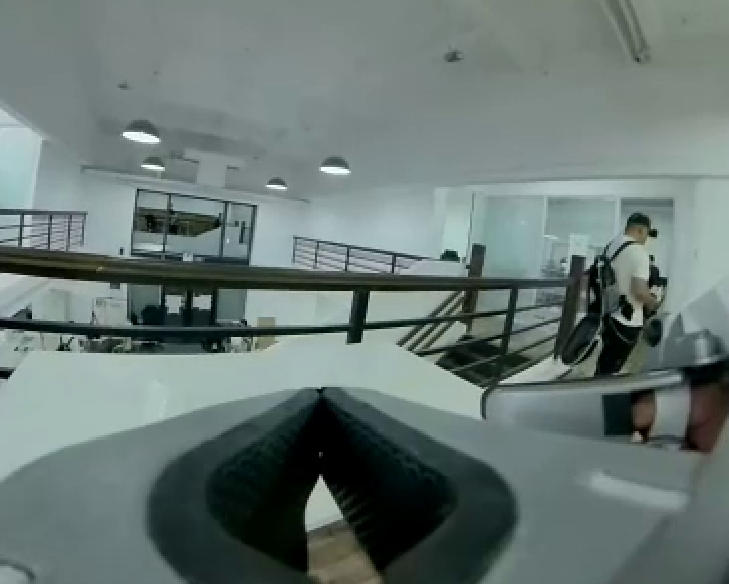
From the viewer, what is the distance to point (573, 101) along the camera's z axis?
3370 millimetres

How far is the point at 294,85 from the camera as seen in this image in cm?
399.5

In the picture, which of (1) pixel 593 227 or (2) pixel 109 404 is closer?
(2) pixel 109 404

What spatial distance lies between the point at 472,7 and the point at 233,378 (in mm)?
3860

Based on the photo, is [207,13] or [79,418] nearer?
[79,418]

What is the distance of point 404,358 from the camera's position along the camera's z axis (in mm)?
1126

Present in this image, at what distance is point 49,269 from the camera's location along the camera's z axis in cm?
59.8

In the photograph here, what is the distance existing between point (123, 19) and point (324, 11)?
7.856 ft

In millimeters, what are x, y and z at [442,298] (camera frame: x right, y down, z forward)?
(1141, 98, 4445)

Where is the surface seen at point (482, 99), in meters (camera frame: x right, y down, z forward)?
(1.876, -2.827, 3.937)

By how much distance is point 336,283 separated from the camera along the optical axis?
1201 millimetres

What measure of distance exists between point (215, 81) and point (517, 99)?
15.217ft

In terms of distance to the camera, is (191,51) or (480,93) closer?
(191,51)

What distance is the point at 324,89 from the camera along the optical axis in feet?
13.45

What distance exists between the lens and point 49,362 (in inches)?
20.38

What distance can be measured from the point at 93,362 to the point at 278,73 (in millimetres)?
4659

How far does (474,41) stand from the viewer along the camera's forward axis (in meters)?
2.84

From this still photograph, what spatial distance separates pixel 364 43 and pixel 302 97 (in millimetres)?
1698

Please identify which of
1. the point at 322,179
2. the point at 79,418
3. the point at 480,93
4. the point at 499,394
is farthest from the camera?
the point at 322,179

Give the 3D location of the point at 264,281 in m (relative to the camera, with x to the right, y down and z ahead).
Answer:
(-0.346, -0.030, 1.013)

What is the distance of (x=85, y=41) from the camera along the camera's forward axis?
1979 mm

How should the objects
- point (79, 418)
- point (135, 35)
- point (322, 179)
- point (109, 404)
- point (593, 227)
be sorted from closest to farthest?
1. point (79, 418)
2. point (109, 404)
3. point (135, 35)
4. point (593, 227)
5. point (322, 179)

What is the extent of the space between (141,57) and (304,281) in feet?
14.58
